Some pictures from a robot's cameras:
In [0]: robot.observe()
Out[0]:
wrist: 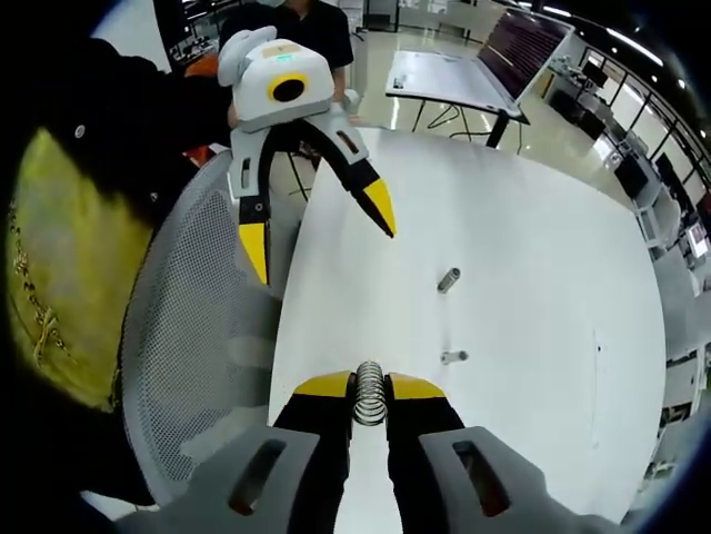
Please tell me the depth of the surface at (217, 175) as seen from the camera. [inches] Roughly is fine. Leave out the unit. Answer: 9
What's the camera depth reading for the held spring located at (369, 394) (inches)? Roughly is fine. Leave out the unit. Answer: 4
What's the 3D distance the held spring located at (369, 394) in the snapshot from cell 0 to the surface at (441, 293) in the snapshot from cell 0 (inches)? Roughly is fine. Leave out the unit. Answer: 10
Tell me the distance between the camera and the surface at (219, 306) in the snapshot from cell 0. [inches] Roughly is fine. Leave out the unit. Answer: 10
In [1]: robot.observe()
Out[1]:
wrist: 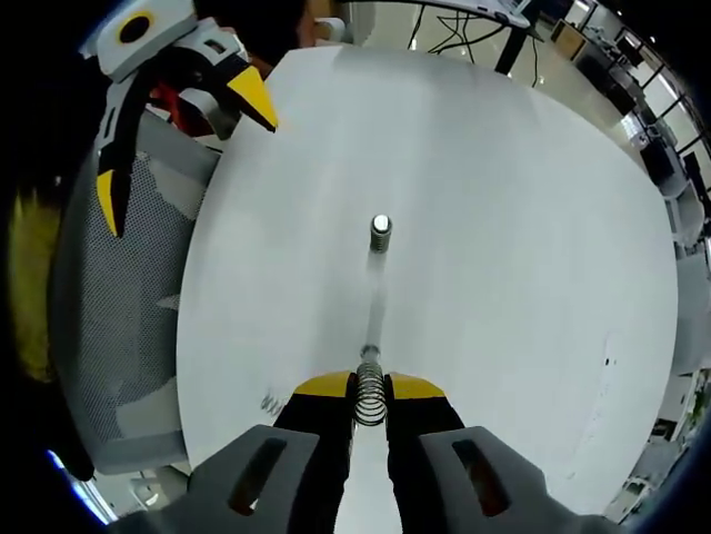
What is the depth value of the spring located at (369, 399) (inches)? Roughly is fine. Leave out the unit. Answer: 4
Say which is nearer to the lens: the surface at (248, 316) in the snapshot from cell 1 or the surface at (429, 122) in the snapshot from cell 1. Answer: surface at (248, 316) in the snapshot from cell 1
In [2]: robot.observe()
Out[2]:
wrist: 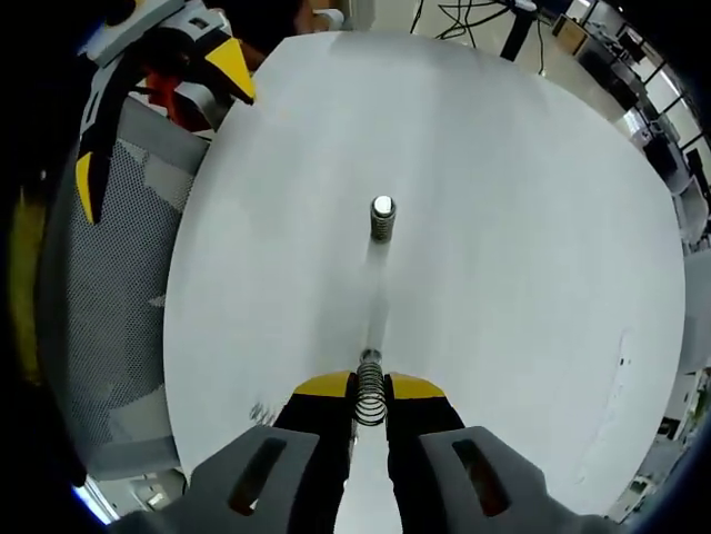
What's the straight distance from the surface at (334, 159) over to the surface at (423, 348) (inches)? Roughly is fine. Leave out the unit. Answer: 7
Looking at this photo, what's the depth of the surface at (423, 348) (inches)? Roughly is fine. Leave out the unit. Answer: 7
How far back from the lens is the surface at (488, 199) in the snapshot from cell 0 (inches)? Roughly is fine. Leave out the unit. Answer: 15
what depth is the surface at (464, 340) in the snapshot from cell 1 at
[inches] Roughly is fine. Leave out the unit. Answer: 8
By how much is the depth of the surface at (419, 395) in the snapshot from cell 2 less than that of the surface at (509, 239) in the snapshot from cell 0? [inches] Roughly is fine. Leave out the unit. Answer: 11
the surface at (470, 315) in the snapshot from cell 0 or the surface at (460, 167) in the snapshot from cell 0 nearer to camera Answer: surface at (470, 315) in the snapshot from cell 0
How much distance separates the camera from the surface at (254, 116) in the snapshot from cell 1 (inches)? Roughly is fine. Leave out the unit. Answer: 4
